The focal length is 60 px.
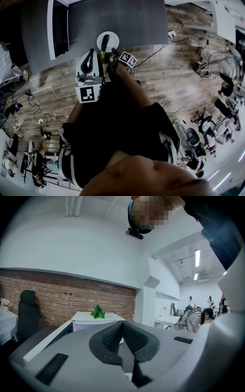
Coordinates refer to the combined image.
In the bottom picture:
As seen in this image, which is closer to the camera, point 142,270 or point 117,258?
point 117,258

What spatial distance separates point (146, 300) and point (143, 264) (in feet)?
2.373

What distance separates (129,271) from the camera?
3.135 feet

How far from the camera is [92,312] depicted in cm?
49.1

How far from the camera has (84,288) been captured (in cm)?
68.7

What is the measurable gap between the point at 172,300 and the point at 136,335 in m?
3.950

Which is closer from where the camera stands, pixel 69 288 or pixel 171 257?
pixel 69 288

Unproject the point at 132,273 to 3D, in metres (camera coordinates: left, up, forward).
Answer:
(-0.169, 0.361, 0.986)

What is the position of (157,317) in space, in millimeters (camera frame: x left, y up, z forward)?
(-1001, -703, 1466)

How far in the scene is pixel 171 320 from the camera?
3.523 feet

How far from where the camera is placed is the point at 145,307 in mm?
1000

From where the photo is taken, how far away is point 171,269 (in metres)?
2.755

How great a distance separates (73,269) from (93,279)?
0.900 feet

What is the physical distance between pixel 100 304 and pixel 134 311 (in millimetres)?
663

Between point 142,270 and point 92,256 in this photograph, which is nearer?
point 92,256

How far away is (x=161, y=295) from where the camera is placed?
71.68 inches

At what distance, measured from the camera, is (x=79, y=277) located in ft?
2.153

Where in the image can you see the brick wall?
(57, 298)
